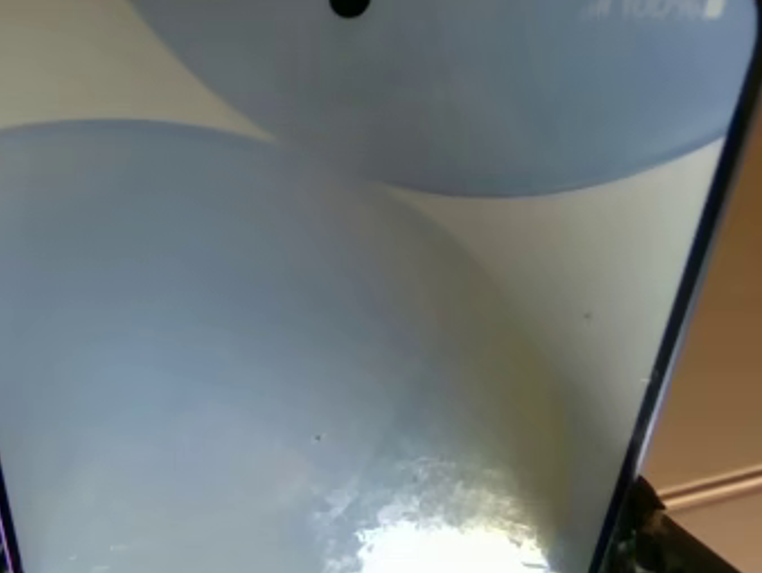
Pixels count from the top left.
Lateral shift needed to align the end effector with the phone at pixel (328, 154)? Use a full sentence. Taken left-right from the claw, the phone is located 0.2 inches right.
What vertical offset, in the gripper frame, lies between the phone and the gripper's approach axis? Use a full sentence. Looking through the wrist camera, the vertical separation between the gripper's forward line and the phone is 2.1 inches up.
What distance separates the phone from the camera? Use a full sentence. The phone has a depth from the camera of 2.6 inches.
